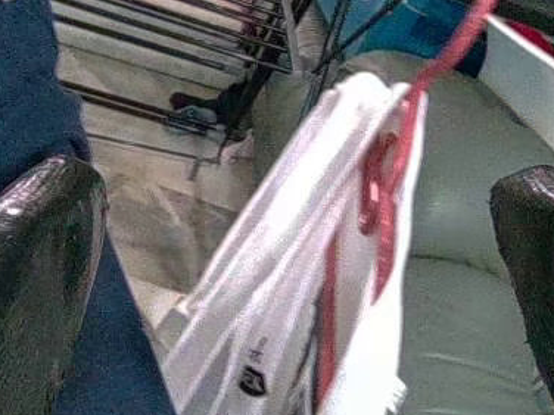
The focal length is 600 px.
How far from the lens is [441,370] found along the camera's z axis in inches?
24.17

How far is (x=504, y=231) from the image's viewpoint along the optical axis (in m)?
0.103

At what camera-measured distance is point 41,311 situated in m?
0.078

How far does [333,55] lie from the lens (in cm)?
89.9

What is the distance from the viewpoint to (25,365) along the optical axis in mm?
75

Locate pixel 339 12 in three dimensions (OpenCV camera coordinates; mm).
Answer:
(97, -301, 904)

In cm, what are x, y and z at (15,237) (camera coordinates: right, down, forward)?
(-3.2, 0.4, 7.2)

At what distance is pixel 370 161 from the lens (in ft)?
1.153

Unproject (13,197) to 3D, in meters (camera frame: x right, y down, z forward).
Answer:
(-0.035, -0.001, 0.080)

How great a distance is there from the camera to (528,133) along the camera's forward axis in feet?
2.898

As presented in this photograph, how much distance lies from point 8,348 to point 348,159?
30.3 centimetres

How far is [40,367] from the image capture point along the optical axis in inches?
3.15

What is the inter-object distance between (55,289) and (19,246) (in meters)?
0.012

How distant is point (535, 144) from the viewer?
2.842 ft
